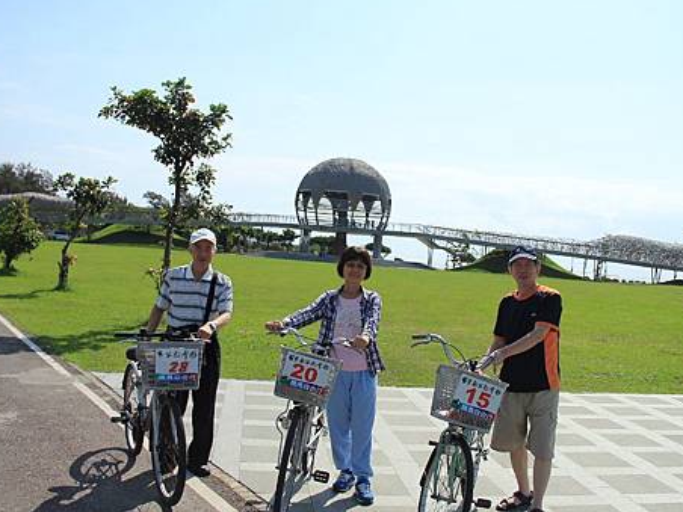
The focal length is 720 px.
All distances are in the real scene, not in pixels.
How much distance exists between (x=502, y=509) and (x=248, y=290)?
2221 centimetres

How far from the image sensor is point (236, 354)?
42.6 feet

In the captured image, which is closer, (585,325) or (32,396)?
(32,396)

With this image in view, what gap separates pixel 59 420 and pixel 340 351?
11.7 ft

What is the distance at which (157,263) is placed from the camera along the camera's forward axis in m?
39.1

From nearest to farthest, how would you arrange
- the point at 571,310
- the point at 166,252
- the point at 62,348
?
the point at 62,348 → the point at 166,252 → the point at 571,310

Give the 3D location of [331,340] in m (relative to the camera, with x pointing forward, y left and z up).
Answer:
(5.82, 0.08, -0.69)

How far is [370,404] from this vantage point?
19.1 ft

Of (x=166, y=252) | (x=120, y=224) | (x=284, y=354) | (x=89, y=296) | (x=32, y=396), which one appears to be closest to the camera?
(x=284, y=354)

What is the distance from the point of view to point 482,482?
6.57 m

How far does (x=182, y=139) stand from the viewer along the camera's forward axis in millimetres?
16859

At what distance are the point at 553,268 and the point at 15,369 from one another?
213ft

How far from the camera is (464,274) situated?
52872mm

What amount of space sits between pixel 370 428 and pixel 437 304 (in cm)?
2113

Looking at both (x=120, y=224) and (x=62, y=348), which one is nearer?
(x=62, y=348)

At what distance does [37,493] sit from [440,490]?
10.0ft

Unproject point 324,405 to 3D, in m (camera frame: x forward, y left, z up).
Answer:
(5.15, 0.12, -1.07)

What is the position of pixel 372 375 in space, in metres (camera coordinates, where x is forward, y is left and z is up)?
(5.85, -0.26, -0.98)

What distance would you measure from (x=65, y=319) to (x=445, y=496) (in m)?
13.2

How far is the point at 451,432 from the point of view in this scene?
489 centimetres

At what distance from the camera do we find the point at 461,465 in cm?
480

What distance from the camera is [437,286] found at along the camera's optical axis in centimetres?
3700

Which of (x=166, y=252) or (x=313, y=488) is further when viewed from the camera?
(x=166, y=252)
